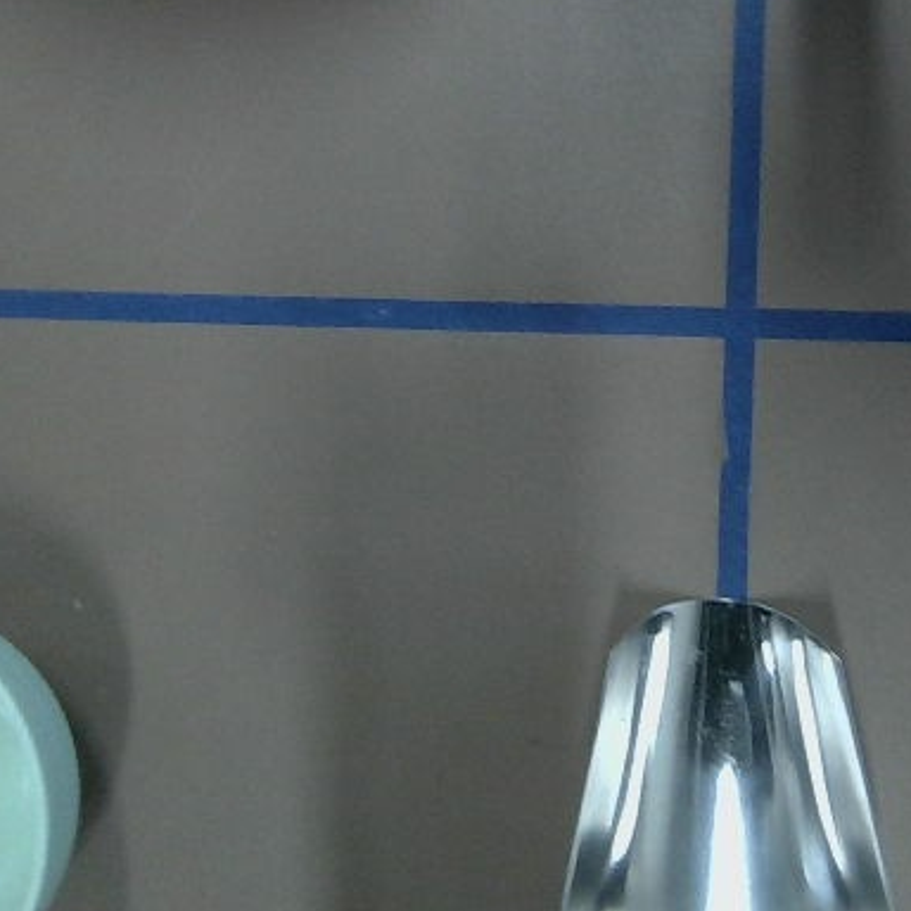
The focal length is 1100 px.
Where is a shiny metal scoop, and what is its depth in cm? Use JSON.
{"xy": [724, 867], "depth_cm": 31.8}
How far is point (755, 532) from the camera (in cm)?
36.1
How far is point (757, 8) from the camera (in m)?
0.369
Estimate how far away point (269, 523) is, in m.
0.376
